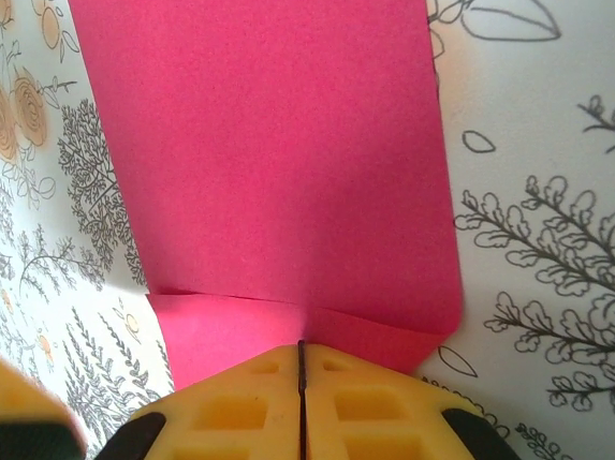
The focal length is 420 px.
Hey, is the sheet located at (274, 130) within 40 millimeters of your fingertips right now? (Y/N)
=> N.
